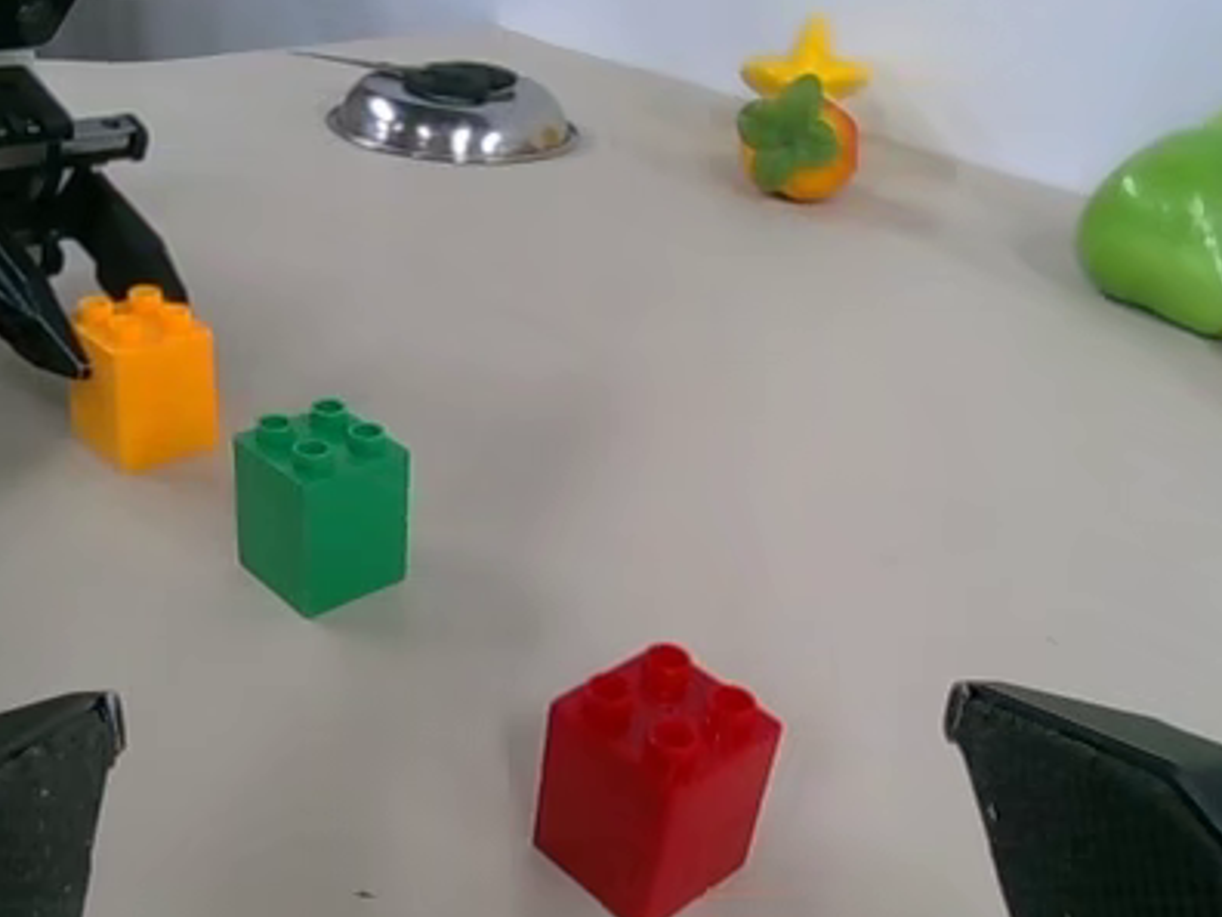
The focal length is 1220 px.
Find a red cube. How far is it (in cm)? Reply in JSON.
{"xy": [661, 788], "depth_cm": 21.4}
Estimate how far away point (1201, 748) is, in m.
0.080
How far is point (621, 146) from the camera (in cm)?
69.9
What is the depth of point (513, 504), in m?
0.361
